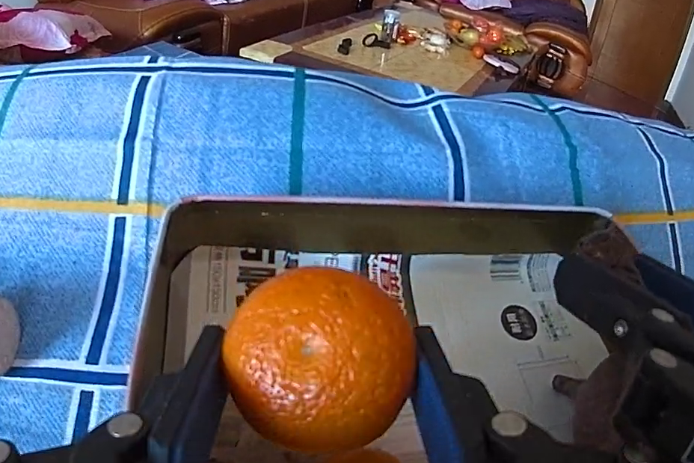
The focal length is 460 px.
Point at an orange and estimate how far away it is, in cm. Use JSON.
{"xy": [315, 350], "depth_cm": 9.4}
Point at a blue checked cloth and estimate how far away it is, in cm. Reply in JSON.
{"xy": [33, 185], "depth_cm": 18.9}
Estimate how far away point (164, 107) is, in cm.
20.9
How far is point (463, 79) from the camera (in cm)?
137.7
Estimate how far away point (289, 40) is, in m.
1.47
